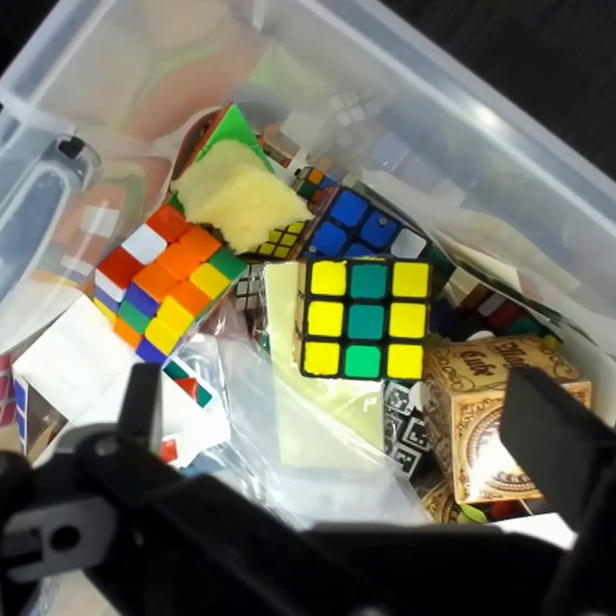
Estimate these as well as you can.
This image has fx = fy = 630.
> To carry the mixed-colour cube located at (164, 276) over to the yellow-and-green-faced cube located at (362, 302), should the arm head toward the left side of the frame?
No
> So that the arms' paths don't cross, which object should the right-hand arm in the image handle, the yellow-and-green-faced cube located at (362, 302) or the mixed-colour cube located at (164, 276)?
The yellow-and-green-faced cube
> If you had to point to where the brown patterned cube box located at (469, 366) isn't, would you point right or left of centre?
Left
